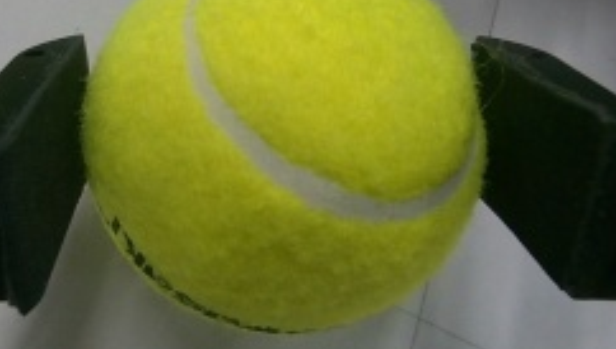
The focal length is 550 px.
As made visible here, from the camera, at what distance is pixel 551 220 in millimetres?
90

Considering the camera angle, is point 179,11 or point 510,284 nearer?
point 179,11

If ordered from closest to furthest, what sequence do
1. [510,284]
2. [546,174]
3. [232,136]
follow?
[232,136], [546,174], [510,284]

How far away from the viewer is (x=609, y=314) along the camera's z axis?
15.1 cm

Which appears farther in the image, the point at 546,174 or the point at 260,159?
the point at 546,174

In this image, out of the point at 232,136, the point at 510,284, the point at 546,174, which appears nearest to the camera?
the point at 232,136

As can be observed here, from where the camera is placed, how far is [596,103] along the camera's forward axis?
0.082 meters

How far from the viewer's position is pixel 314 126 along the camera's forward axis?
6.5 centimetres

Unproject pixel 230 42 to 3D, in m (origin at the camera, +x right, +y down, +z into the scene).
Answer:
(-0.009, -0.016, 0.065)

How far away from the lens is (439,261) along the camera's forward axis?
81 mm

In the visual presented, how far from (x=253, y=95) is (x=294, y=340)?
72mm

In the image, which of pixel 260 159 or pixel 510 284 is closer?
pixel 260 159

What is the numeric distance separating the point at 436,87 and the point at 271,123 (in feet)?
0.074

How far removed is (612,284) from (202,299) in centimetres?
6.0

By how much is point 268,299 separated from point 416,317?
7.0 cm

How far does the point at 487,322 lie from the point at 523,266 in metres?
0.019

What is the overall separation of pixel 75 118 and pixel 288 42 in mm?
44

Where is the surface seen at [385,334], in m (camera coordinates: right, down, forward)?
(0.017, 0.035, 0.129)

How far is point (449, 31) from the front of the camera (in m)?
0.080

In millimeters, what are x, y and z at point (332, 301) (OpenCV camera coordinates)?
(3, 16, 74)

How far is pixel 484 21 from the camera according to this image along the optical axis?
0.175 metres

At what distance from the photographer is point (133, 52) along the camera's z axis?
2.75 inches

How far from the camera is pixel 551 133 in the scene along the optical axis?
3.43 inches
